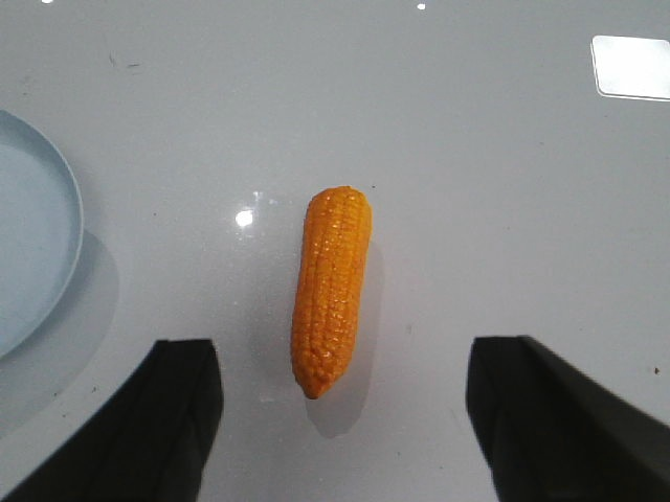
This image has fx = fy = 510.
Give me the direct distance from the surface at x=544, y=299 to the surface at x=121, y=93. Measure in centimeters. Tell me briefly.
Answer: The surface at x=121, y=93 lies at a distance from the surface at x=544, y=299 of about 36.9 cm.
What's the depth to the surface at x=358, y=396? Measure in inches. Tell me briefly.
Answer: The estimated depth of the surface at x=358, y=396 from the camera is 12.3 in.
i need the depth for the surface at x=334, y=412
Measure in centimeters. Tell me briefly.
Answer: Seen from the camera, the surface at x=334, y=412 lies at a depth of 30.9 cm.
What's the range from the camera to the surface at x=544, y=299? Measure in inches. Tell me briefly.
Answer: The distance from the camera to the surface at x=544, y=299 is 13.4 in.
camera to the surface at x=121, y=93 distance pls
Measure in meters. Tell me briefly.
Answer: The distance from the camera to the surface at x=121, y=93 is 0.437 m.
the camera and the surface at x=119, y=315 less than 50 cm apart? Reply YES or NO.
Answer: YES.
